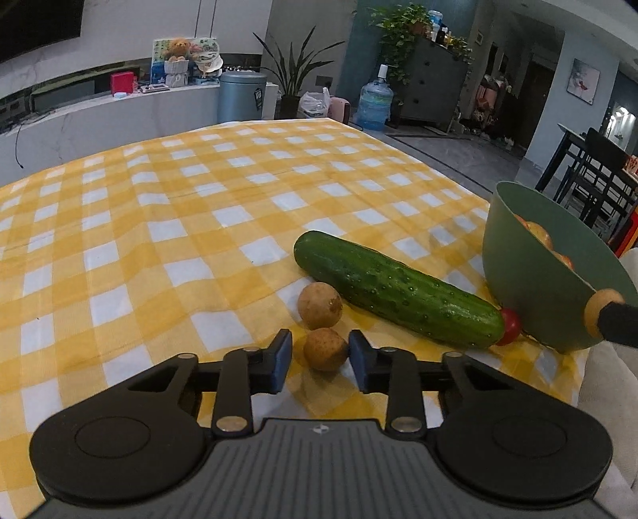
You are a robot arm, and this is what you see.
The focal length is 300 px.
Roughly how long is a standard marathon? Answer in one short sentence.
A standard marathon is about 42.2 kilometres long.
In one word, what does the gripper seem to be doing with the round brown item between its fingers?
Grasping
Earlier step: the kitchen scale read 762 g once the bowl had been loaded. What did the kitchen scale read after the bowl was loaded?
762 g
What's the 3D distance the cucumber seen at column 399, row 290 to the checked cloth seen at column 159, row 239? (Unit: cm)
18.4cm
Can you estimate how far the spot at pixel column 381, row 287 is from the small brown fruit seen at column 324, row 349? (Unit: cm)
5.5cm
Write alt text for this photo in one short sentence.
A black robot gripper reaches toward small round brown items beside a cucumber and a green bowl on a yellow checked cloth.
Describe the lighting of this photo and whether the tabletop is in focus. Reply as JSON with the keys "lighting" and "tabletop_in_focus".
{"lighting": "bright indoor light", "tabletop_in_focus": true}
